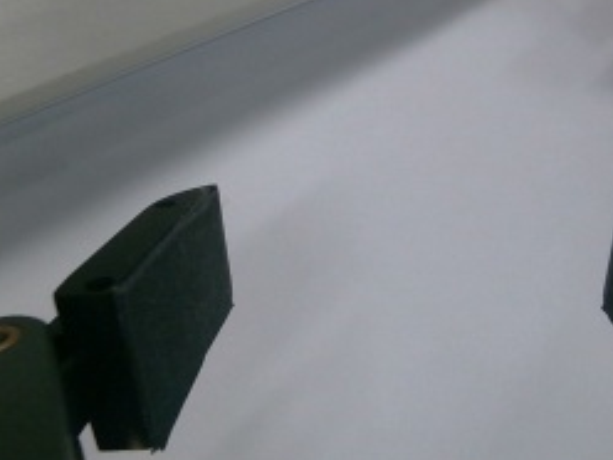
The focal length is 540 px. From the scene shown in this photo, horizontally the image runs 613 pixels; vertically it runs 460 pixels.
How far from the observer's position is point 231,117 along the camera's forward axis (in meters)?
0.236

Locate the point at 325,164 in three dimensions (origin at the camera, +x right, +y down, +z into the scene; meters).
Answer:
(0.009, -0.028, 0.234)

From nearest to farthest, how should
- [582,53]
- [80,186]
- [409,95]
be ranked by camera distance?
[80,186]
[409,95]
[582,53]

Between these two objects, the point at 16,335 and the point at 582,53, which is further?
the point at 582,53

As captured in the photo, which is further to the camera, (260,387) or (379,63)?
(379,63)

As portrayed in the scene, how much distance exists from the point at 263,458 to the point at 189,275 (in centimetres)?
9.9

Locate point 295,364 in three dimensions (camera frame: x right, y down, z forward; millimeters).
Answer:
(-3, 47, 188)

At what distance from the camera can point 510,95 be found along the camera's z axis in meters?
0.287

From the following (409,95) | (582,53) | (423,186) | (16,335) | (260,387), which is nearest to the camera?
(16,335)

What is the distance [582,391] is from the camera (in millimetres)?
205

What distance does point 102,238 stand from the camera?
0.646ft

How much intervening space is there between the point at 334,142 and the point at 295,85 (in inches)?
1.39

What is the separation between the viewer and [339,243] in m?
0.216

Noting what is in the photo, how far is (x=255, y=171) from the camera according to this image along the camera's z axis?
225 millimetres

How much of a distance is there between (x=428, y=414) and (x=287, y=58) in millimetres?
174

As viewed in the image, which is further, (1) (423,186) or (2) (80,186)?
(1) (423,186)

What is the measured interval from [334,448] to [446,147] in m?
0.150

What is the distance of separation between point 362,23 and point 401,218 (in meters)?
0.122

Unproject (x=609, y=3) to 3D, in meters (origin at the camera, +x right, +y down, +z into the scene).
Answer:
(0.220, -0.166, 0.363)

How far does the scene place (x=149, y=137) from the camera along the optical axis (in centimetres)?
22.2

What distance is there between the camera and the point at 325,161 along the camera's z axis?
9.25 inches

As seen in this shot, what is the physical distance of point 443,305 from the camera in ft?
0.695
